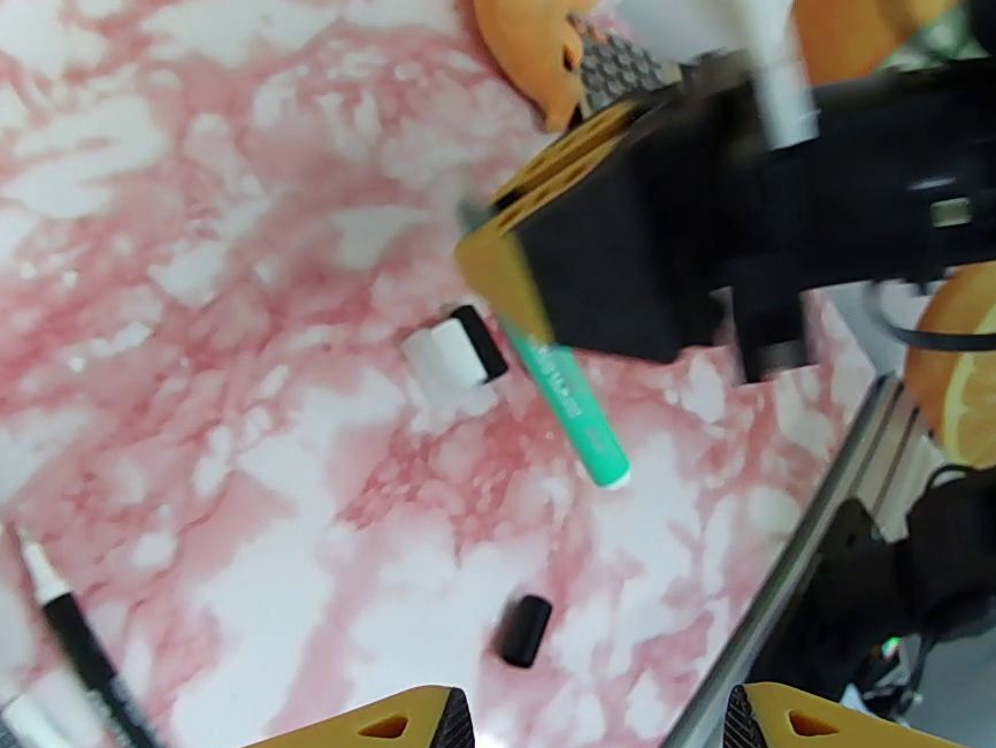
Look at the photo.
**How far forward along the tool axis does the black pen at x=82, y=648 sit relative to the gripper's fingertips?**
approx. 0.067 metres

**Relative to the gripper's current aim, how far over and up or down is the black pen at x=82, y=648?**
left: 0.155 metres / down: 0.091 metres

